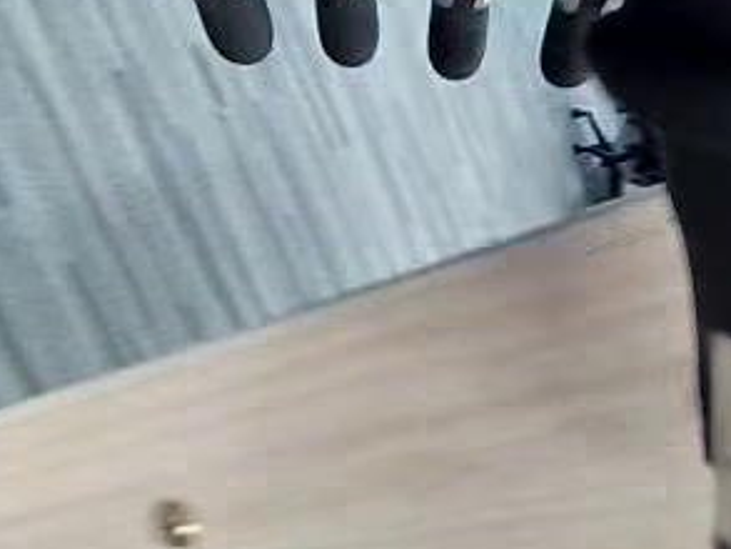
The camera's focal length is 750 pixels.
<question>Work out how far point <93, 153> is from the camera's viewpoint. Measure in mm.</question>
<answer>989 mm</answer>
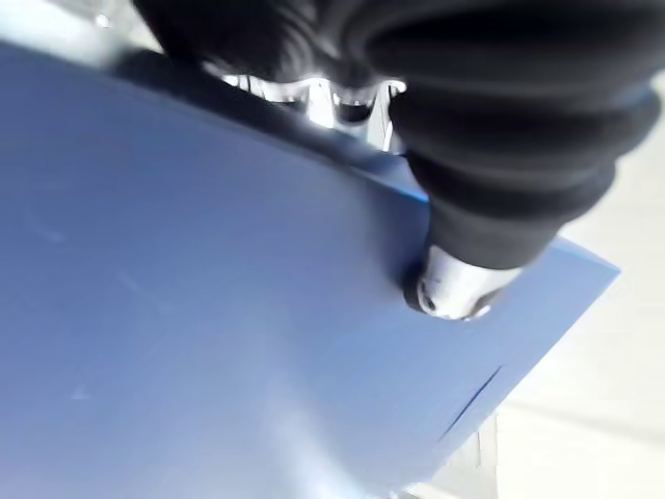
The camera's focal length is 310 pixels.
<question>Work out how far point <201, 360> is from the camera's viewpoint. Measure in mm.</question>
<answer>88 mm</answer>
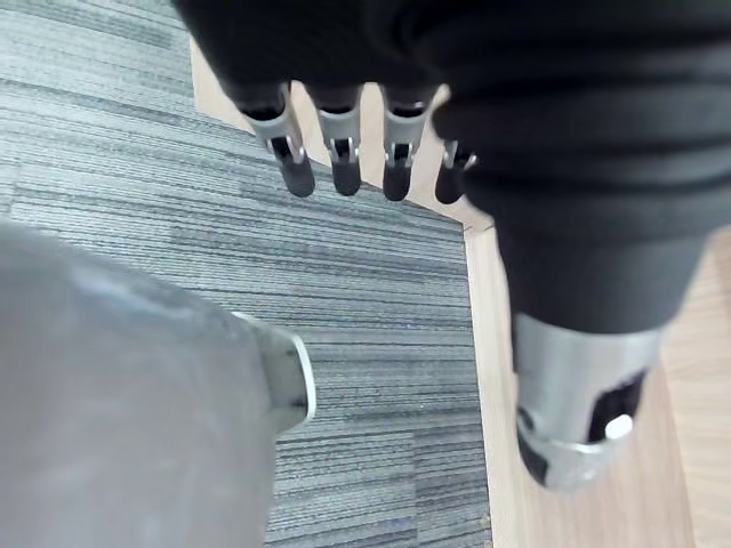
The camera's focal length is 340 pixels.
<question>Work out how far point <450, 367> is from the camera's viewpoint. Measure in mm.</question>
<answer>510 mm</answer>
